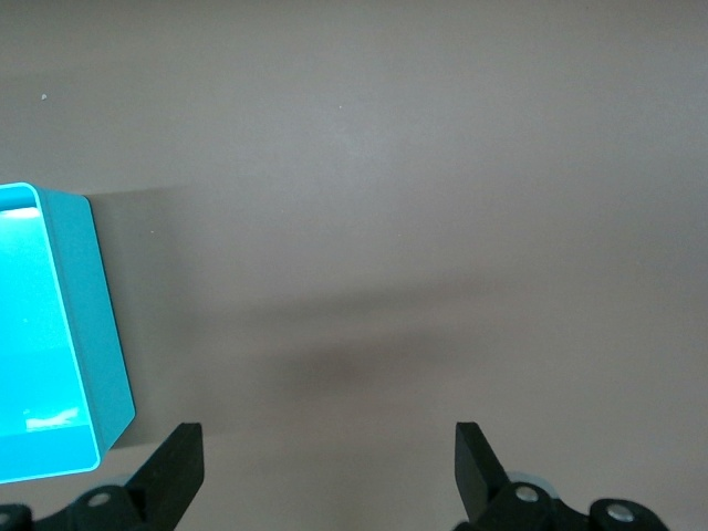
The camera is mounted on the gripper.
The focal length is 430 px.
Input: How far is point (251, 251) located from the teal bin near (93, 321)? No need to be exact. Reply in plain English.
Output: A straight line from point (251, 251) to the teal bin near (93, 321) would be 202 mm long.
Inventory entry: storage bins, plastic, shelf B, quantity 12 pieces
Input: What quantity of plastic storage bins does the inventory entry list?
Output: 12 pieces
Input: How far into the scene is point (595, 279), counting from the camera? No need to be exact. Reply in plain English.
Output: The distance from the camera to point (595, 279) is 557 mm.
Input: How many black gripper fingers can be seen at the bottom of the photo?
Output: two
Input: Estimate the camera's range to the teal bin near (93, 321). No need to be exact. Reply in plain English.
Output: As far as I can tell, the teal bin near (93, 321) is 505 mm from the camera.
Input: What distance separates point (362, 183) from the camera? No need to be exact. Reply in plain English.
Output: Seen from the camera, point (362, 183) lies at a depth of 535 mm.
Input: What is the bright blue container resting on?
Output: a plain grey surface
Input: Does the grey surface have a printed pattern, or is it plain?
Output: plain, with no printed pattern
